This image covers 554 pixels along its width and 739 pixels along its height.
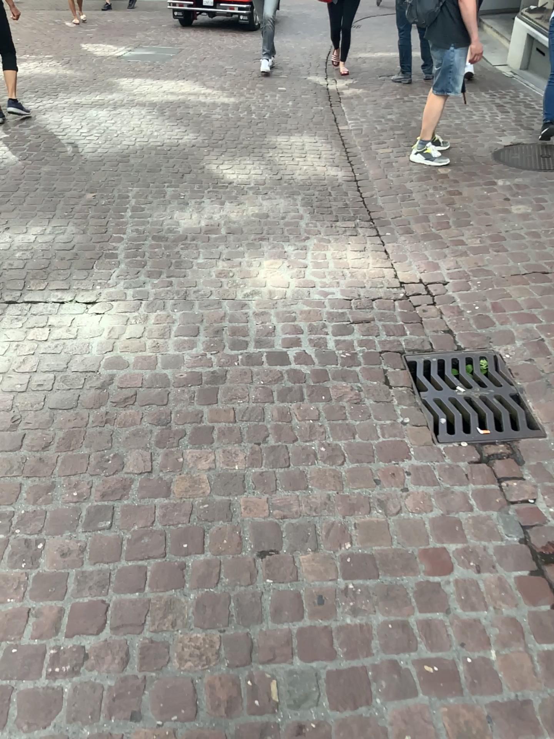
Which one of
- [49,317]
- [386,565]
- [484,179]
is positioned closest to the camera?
[386,565]

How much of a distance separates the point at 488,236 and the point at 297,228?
3.42ft

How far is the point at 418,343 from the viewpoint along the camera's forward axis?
2562 mm

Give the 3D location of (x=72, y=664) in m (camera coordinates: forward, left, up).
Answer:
(1.42, 0.47, -0.70)

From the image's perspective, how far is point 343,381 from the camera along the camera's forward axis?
2338 mm

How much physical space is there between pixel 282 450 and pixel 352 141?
3567 millimetres

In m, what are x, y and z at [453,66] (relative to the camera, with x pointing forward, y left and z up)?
(3.89, -1.13, 1.87)

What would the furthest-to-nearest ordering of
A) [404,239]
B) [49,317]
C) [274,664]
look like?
[404,239] → [49,317] → [274,664]

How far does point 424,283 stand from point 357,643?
6.22ft

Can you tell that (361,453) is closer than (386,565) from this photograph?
No

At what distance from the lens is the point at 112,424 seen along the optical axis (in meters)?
2.09

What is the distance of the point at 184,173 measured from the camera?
4191mm

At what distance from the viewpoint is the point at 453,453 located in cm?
204

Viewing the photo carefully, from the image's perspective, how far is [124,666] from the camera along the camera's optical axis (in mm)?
1417

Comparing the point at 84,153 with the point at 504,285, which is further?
the point at 84,153

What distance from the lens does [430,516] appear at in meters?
1.80

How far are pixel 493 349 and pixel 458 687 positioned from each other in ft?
4.72

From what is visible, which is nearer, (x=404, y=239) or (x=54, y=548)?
(x=54, y=548)

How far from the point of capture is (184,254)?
3.15 metres

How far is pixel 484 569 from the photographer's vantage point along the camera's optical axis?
165cm

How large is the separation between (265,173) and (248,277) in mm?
1547

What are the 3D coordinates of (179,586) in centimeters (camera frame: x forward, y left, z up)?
(159, 25, -58)

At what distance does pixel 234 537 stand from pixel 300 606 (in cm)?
28
